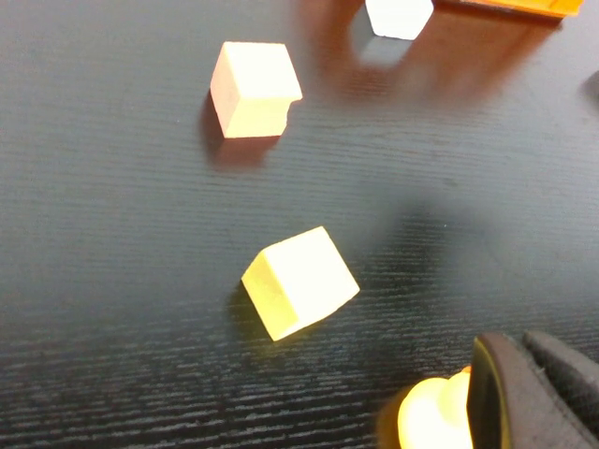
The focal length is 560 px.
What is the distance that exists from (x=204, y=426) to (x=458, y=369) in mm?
141

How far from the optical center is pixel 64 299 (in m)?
0.253

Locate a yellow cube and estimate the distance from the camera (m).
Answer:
(299, 282), 0.255 m

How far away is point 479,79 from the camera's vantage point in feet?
1.430

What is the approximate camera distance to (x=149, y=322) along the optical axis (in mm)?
261

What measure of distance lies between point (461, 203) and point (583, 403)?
291 millimetres

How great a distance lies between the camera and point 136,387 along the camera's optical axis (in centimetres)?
24.6

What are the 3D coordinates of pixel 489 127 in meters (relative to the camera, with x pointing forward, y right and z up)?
(0.413, 0.140, 0.077)

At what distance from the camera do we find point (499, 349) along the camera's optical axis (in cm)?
10.1

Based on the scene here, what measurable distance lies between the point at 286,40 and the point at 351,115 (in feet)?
0.224

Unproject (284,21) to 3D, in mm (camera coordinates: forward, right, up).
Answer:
(389, -8, 144)

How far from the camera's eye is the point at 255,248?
0.298 metres

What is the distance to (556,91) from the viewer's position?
0.464 m

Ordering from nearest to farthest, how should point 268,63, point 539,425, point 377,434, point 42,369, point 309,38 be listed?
point 539,425
point 42,369
point 377,434
point 268,63
point 309,38

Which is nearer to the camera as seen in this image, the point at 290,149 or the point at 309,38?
the point at 290,149

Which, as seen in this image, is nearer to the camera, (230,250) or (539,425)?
(539,425)

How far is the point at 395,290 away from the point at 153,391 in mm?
142

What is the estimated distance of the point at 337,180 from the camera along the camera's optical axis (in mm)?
340
